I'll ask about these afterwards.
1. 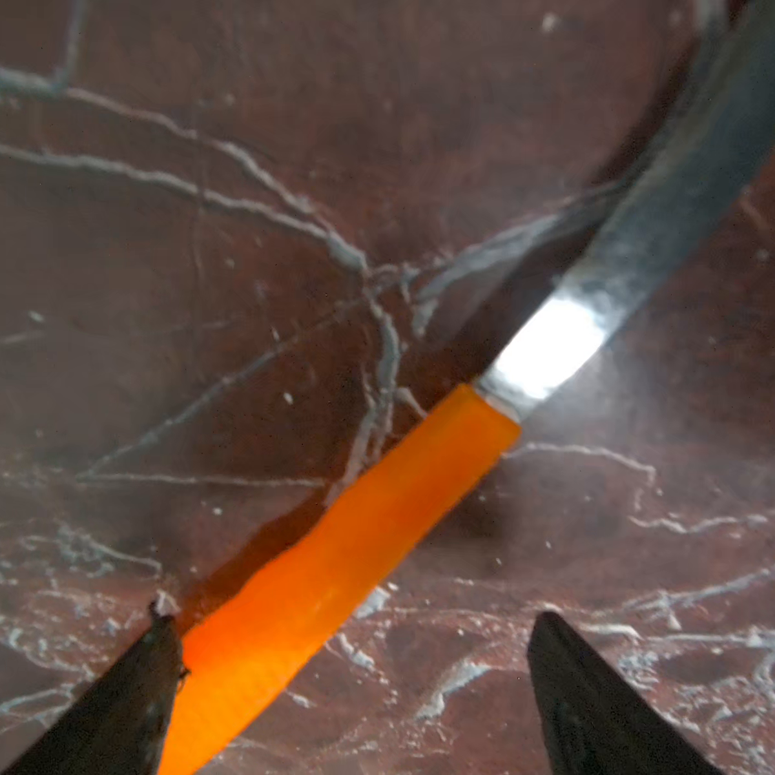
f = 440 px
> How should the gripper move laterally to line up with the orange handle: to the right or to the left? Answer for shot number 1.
Left
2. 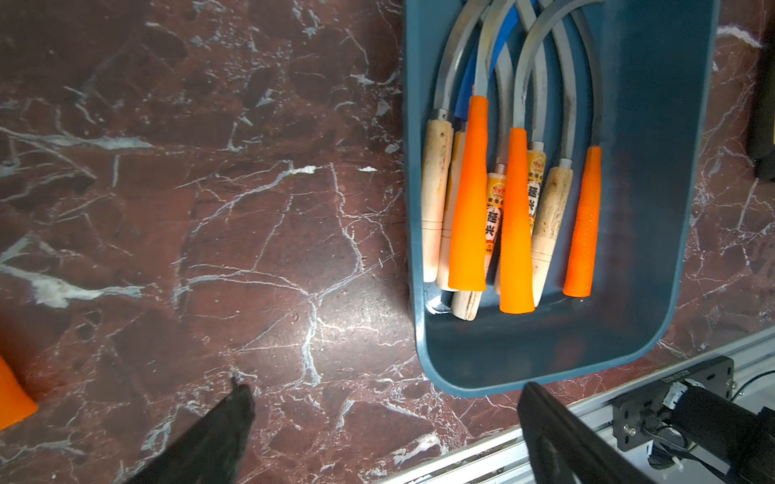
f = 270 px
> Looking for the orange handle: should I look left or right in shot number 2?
Right
